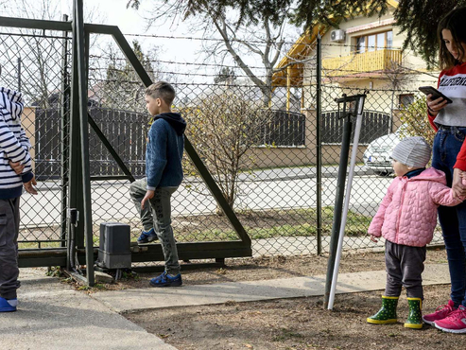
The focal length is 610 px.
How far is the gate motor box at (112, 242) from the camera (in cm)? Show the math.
Opposite edges: (114, 222), (114, 269)
Real size ≈ 37.2 cm
Size in the image = 269 − 222 = 47 px
Distance = focal length × real size ÷ size in the image = 610 × 37.2 ÷ 47 = 482.8 cm
